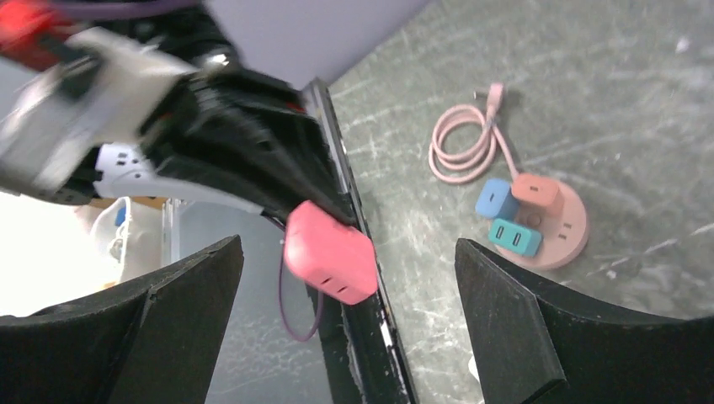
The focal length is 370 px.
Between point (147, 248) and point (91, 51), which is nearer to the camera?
point (91, 51)

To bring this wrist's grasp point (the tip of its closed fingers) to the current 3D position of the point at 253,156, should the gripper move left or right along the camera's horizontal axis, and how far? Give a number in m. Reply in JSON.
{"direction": "left", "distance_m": 0.058}

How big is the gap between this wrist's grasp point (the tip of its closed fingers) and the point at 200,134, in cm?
10.6

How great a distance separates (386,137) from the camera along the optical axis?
60.1 centimetres

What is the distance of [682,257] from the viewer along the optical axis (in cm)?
33.8

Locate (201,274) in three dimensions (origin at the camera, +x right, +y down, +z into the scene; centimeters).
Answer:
(-5.0, 2.3, 11.2)

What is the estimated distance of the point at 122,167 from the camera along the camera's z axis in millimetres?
424

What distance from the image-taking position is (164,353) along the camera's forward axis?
0.091 metres

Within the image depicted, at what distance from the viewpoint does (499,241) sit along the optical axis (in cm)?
36.5

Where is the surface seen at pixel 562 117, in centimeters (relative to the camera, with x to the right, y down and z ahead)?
(24.2, -10.1, 44.1)

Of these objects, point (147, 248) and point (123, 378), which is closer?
point (123, 378)

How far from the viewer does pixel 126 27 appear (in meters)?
0.222

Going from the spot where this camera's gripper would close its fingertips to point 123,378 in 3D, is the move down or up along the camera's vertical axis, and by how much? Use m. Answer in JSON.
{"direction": "down", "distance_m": 0.019}

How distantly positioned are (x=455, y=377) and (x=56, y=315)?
1.415 ft

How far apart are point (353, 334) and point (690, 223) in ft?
1.336

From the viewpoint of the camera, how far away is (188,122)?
18.9cm

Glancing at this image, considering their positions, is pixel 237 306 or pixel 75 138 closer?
pixel 75 138

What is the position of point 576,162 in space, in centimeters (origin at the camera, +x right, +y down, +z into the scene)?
(24.4, -4.3, 41.7)

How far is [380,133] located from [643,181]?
366mm

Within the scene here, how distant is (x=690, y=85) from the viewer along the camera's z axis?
374 millimetres

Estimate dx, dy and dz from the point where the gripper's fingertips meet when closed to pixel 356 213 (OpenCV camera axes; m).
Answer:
(-0.006, 0.003, 0.445)

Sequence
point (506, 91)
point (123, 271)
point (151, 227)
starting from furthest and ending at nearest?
point (151, 227), point (123, 271), point (506, 91)

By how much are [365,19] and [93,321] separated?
0.680m

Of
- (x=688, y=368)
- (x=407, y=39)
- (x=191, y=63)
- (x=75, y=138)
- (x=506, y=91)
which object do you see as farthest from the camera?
(x=407, y=39)

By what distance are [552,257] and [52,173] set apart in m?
0.403

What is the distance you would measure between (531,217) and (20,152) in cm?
41.4

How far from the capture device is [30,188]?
0.159 metres
